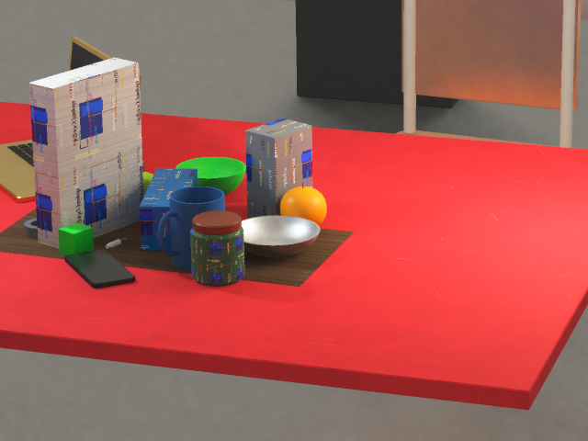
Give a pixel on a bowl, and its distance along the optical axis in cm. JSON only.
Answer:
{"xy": [278, 235], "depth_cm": 365.1}

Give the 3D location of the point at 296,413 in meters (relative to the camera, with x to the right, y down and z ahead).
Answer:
(0.005, 0.418, 4.798)

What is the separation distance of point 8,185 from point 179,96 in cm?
326.7

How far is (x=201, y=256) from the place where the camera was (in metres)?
3.44

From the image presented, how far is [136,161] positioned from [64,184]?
0.548ft

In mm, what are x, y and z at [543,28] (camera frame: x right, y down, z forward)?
(558, -431, 4964)

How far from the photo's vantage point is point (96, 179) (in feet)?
11.98

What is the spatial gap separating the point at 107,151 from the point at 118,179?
60 mm

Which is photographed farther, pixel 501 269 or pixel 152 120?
pixel 152 120

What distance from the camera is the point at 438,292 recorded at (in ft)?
11.22

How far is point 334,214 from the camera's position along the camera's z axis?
3.78 m

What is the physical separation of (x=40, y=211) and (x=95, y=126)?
0.17 meters

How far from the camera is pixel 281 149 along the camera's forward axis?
3.68m

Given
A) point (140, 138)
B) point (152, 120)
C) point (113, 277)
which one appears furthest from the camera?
point (152, 120)

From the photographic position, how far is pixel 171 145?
13.658ft

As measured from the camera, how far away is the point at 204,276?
3.45 metres

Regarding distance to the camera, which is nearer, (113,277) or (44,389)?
(113,277)

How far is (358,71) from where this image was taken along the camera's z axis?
7.04 m
